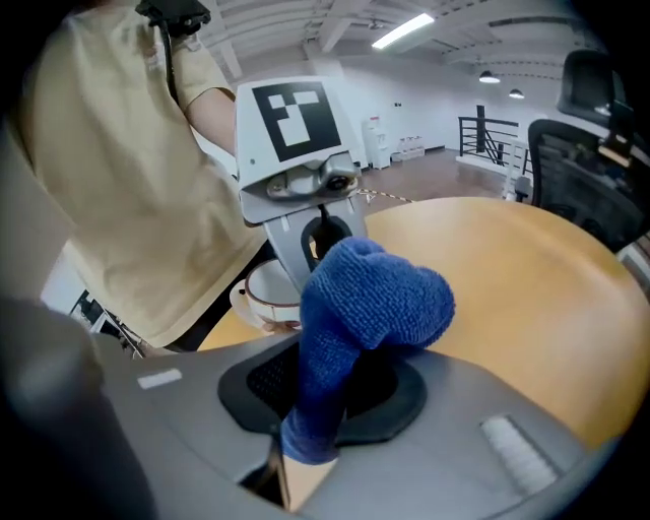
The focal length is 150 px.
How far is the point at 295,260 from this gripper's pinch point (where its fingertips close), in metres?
0.056

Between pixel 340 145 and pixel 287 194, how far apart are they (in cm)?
5.0

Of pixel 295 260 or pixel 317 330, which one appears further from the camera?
pixel 295 260

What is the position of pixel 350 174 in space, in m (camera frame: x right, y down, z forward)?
(0.017, -0.058, 0.101)

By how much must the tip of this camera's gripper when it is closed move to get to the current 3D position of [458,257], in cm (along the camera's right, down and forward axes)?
(22.3, -4.9, 10.0)

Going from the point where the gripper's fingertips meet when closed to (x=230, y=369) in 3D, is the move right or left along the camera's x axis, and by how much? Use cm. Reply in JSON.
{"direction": "left", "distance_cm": 3.3}

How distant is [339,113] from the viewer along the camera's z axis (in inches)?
3.34

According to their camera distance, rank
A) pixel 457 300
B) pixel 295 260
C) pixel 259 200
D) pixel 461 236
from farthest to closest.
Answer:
1. pixel 461 236
2. pixel 457 300
3. pixel 295 260
4. pixel 259 200

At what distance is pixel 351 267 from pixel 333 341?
0.126 ft

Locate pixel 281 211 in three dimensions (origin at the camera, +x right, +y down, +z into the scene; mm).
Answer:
(-35, -34, 115)

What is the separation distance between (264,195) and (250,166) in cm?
2.9

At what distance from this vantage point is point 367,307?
6.6 centimetres

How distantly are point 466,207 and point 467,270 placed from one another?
0.683 ft

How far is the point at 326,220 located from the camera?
0.141 metres

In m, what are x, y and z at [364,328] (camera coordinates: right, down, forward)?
(0.017, 0.034, 0.066)

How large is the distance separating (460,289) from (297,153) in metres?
0.248

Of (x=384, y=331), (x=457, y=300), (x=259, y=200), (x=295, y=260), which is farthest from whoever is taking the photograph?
(x=457, y=300)

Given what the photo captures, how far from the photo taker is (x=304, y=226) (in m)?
0.126

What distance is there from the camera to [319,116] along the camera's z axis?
7.9cm

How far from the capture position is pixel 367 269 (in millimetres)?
67

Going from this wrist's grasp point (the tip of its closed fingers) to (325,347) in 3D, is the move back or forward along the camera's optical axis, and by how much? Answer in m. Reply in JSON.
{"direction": "back", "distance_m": 0.036}

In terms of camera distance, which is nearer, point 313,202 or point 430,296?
point 430,296

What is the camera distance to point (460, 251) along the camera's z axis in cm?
21.3

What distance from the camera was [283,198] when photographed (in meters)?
0.108

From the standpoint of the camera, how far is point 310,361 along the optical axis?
0.238ft

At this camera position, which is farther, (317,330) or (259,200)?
(259,200)

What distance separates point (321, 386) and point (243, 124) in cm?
15.5
